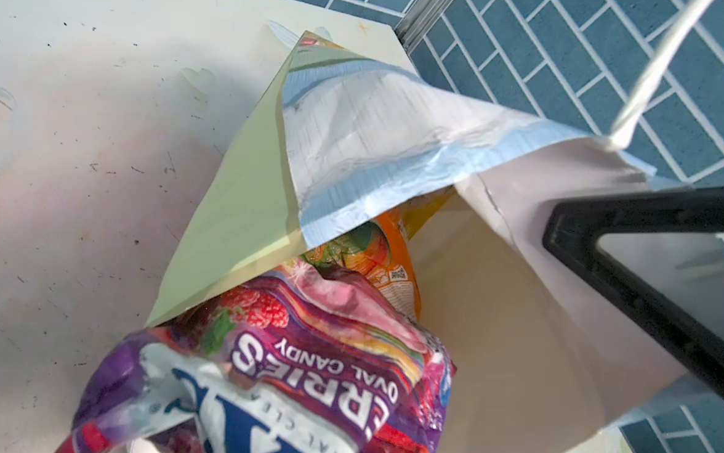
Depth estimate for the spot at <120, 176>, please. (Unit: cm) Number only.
29.0
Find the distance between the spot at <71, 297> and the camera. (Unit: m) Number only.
0.230
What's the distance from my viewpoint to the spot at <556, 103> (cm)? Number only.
63.2
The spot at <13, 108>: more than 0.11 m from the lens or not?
yes
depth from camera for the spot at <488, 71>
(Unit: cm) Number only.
69.1
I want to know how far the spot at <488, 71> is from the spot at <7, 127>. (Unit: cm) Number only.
63.1
